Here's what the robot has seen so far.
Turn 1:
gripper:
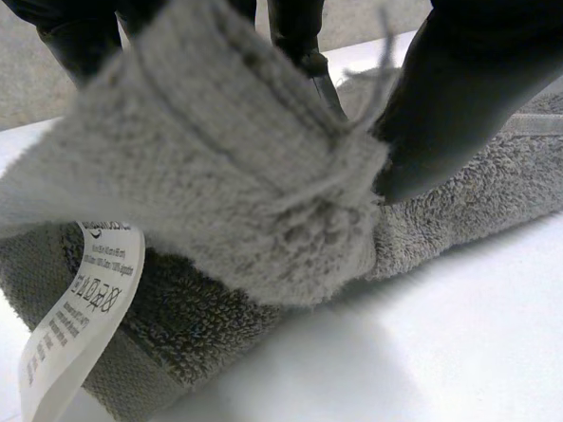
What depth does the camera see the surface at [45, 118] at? 21.9 in.
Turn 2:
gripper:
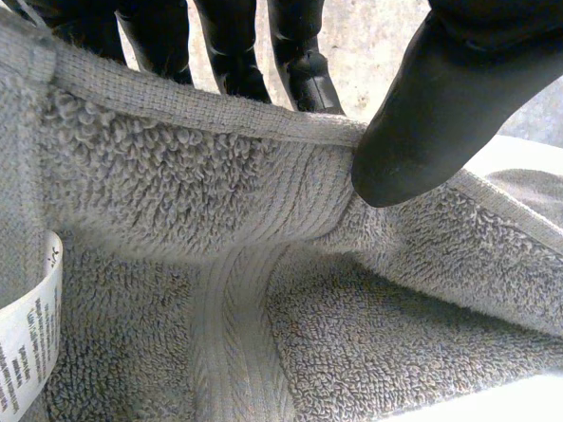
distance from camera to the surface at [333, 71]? 27.4 in.
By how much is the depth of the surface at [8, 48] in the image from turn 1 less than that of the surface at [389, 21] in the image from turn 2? 7.7 in.
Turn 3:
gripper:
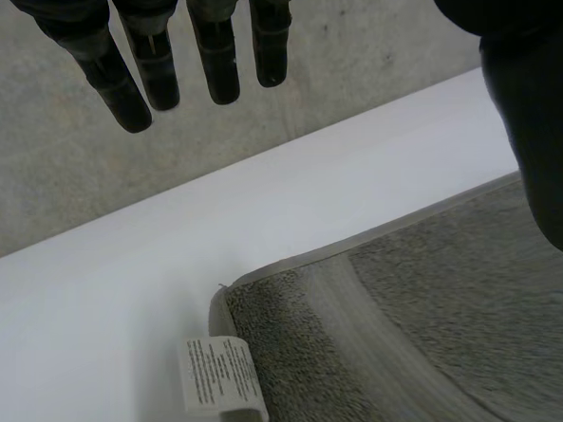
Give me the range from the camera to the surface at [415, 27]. 26.3 in.
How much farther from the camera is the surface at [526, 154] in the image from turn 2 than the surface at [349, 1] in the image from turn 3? 5.1 in.
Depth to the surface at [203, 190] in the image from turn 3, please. 21.2 in.
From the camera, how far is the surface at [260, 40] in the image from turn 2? 25.0 in.
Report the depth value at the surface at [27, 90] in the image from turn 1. 21.0 in.
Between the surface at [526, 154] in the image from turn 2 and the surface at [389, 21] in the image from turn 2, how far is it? 14.7 in.
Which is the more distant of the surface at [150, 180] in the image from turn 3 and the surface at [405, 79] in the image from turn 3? The surface at [405, 79] in the image from turn 3.
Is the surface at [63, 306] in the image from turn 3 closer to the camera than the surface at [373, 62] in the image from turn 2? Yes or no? Yes.
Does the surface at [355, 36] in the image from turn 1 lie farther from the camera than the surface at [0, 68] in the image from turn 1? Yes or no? Yes.
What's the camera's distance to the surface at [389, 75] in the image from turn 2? 29.5 in.
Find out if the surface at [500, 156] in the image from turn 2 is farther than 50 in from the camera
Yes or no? No.
